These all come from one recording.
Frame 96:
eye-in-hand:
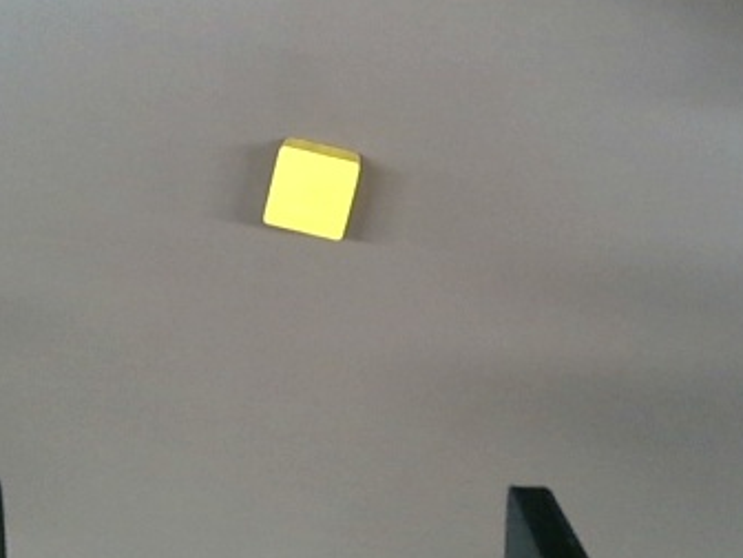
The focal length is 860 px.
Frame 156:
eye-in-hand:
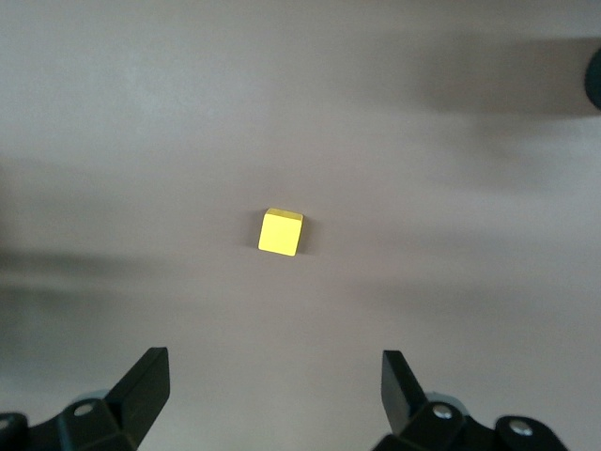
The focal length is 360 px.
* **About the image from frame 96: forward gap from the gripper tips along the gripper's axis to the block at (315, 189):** 36cm.
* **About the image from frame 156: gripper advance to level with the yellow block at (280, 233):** 32cm.
